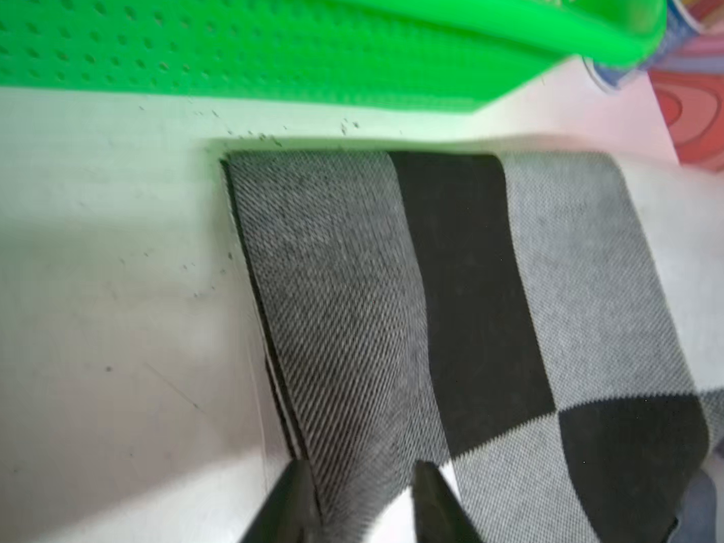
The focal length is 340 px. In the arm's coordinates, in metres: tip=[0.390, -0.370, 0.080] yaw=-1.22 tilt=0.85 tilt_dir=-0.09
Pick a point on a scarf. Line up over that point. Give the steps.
Scarf: pixel (461, 304)
Where the gripper would land: (297, 449)
Error right in the picture: about 0.075 m
Error up in the picture: about 0.062 m
Picture right, in the arm's axes = (cos(yaw), sin(yaw)) = (cos(-1.22), sin(-1.22)) = (0.344, -0.939)
Picture up, in the arm's axes = (-sin(yaw), cos(yaw)) = (0.939, 0.344)
Move = error right * picture right + error up * picture up = 0.075 * (0.344, -0.939) + 0.062 * (0.939, 0.344) = (0.084, -0.049) m
Target = tip + move = (0.390, -0.370) + (0.084, -0.049) = (0.474, -0.419) m
Distance to move = sqrt(0.084^2 + (-0.049)^2) = 0.097 m
Lined up to begin with (within 0.02 m)? 0.097 >= 0.02, so no
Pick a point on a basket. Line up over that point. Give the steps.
Basket: pixel (239, 45)
Where the gripper would land: (297, 449)
Error right in the picture: about -0.042 m
Error up in the picture: about 0.135 m
Picture right, in the arm's axes = (cos(yaw), sin(yaw)) = (cos(-1.22), sin(-1.22)) = (0.344, -0.939)
Picture up, in the arm's axes = (-sin(yaw), cos(yaw)) = (0.939, 0.344)
Move = error right * picture right + error up * picture up = -0.042 * (0.344, -0.939) + 0.135 * (0.939, 0.344) = (0.112, 0.086) m
Target = tip + move = (0.390, -0.370) + (0.112, 0.086) = (0.502, -0.284) m
Distance to move = sqrt(0.112^2 + 0.086^2) = 0.141 m
Lined up to begin with (within 0.02 m)? 0.141 >= 0.02, so no
